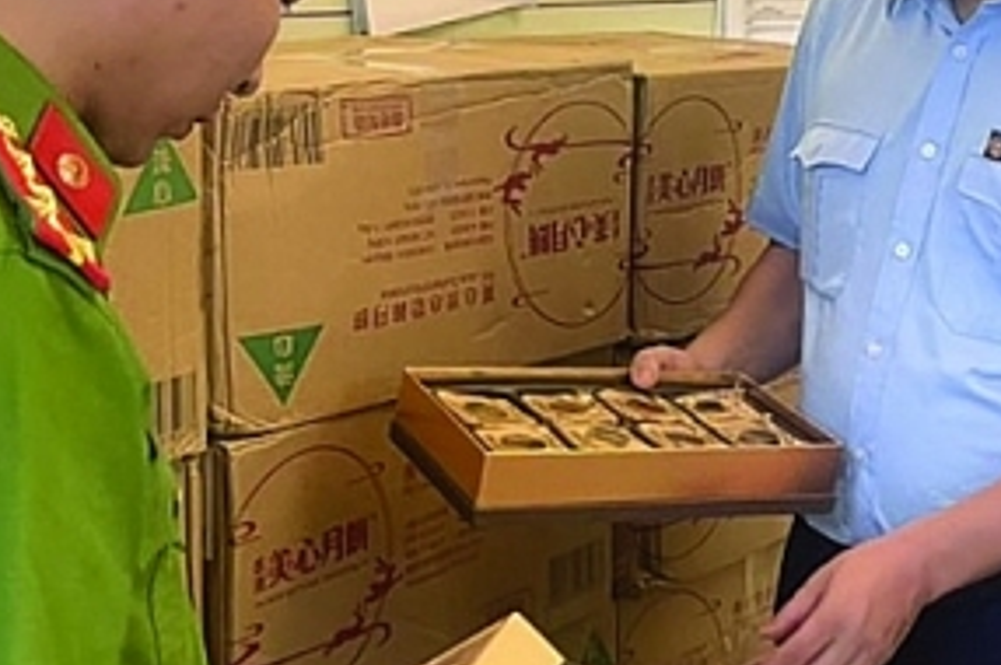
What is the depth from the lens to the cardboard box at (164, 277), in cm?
150.0
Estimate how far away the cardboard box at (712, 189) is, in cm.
209.8
